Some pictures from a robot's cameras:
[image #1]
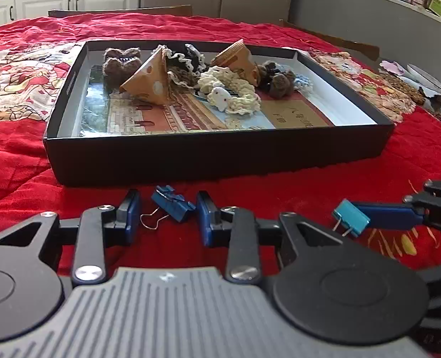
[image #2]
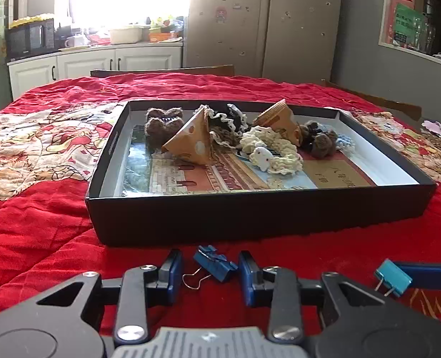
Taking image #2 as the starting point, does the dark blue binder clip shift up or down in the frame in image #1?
up
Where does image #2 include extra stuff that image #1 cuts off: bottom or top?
top
